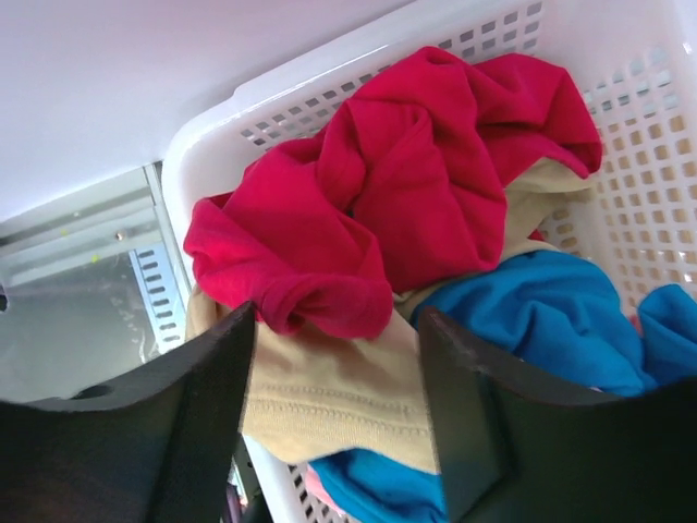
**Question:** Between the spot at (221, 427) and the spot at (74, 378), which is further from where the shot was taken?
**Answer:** The spot at (74, 378)

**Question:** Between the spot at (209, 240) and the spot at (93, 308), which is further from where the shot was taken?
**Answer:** The spot at (93, 308)

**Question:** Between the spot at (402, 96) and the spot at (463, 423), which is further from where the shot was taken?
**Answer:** The spot at (402, 96)

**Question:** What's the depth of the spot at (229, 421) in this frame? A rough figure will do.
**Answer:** 0.12m

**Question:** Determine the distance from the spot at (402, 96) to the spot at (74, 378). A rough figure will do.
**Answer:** 0.41m

